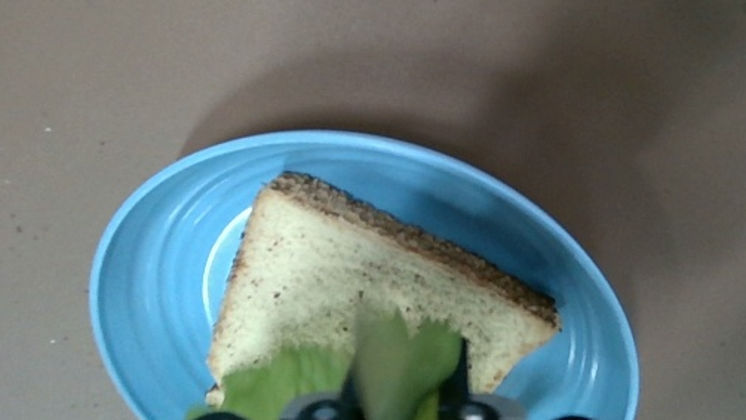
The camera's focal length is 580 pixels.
(1) Identify whether the toasted slice @ column 319, row 254 is left or right of the gripper in the image.
Solution: left
(2) How far does the TCP still need to travel forward to reach the level of the blue plate @ column 168, row 247? (in inches)
Solution: 1.8 in
(3) Within 2 in, is the end effector aimed at the blue plate @ column 168, row 247?
Solution: no
(4) How much further along its pointing direction must the tool tip go to reach the level of the toasted slice @ column 319, row 254? (in inches)
Solution: 1.1 in
